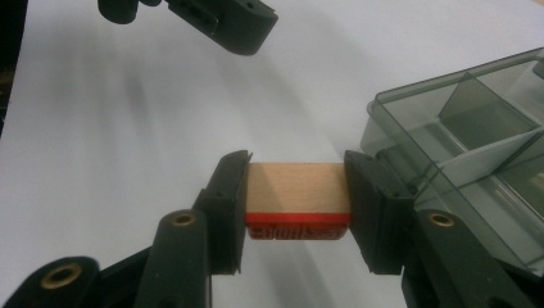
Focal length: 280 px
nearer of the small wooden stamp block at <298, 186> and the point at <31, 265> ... The small wooden stamp block at <298, 186>
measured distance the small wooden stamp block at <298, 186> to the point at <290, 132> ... 0.108 m
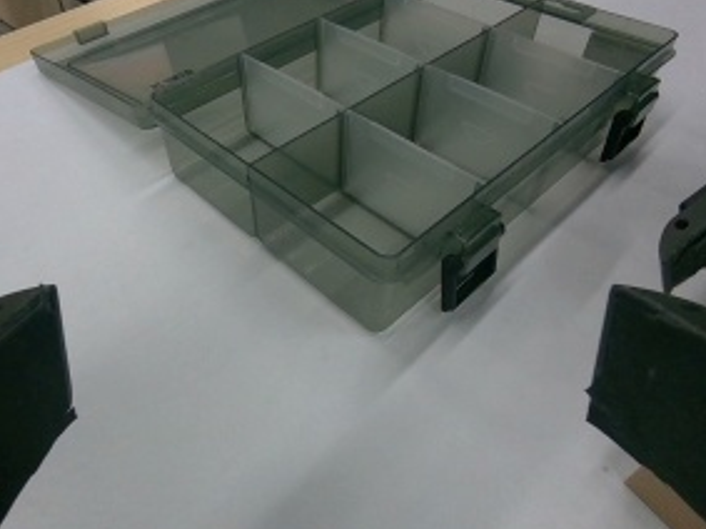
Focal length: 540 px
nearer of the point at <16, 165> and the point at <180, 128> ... The point at <180, 128>
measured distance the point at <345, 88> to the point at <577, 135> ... 0.110 m
